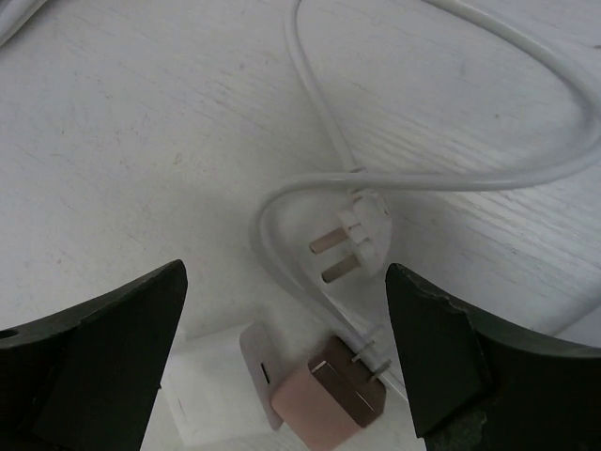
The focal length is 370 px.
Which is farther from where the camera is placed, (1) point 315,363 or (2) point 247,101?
(2) point 247,101

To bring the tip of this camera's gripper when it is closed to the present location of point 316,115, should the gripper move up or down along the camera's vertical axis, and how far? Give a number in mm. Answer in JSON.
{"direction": "up", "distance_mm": 76}

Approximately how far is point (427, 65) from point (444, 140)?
36 mm

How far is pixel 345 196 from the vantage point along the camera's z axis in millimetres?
190

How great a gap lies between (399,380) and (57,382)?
164mm

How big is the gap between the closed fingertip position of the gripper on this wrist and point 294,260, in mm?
53

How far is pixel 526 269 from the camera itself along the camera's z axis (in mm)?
169

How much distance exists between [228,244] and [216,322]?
49mm

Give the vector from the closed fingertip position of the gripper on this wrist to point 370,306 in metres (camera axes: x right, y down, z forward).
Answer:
(0.043, 0.023, 0.043)

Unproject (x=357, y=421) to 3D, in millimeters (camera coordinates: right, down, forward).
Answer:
(27, 90, 173)

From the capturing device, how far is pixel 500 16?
161 millimetres

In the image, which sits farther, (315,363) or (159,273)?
(315,363)

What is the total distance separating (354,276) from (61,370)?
0.14m

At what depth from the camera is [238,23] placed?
0.20 m

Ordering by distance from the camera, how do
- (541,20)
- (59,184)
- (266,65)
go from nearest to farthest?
(541,20), (266,65), (59,184)

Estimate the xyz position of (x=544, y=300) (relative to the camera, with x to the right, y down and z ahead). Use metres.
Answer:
(0.113, 0.032, 0.169)

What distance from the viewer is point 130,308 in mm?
102

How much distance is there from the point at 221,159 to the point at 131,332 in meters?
0.13

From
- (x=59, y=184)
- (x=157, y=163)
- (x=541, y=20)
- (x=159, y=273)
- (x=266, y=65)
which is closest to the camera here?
(x=159, y=273)

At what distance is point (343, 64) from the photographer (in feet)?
0.60

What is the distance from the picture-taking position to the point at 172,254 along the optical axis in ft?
0.74

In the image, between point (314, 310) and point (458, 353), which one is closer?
point (458, 353)

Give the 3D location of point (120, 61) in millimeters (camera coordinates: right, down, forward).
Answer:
(-109, -103, 220)

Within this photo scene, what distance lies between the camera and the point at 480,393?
2.85 inches

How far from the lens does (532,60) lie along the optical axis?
0.524 feet

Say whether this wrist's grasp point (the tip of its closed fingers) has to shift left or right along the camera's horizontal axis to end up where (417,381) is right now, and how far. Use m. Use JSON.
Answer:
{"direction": "right", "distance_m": 0.042}

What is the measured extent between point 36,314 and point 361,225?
248mm
